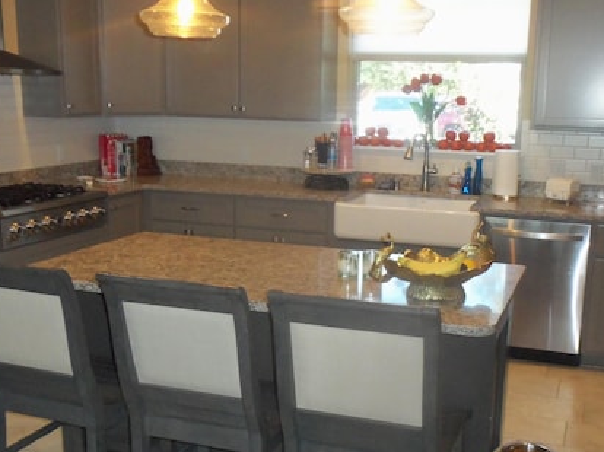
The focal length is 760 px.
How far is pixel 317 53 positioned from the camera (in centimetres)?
494

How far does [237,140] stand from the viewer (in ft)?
18.3

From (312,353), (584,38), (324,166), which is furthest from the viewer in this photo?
(324,166)

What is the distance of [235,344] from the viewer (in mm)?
2075

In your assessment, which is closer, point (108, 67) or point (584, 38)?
point (584, 38)

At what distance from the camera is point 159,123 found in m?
5.76

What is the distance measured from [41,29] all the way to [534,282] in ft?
11.0

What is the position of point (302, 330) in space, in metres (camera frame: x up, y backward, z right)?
(-0.27, -1.97, 0.00)

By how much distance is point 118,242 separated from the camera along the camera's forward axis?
10.7ft

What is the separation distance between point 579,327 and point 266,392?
8.10 ft

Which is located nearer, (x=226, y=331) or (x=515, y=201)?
(x=226, y=331)

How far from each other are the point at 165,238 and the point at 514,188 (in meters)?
2.35

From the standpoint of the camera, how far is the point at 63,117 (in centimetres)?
499

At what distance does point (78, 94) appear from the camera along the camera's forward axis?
4987mm

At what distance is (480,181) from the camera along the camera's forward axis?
4.81m

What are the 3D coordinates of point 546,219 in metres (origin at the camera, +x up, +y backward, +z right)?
(0.04, -4.25, 1.39)

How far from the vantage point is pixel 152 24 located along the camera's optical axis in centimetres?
278

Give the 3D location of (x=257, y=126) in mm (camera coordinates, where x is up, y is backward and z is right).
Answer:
(720, -5502, -319)

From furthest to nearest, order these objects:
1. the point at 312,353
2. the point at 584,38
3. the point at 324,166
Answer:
the point at 324,166 → the point at 584,38 → the point at 312,353

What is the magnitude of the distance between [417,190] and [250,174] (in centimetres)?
129

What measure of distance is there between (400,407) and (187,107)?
3.78 m

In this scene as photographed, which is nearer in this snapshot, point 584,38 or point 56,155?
point 584,38

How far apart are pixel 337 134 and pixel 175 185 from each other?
1163 millimetres
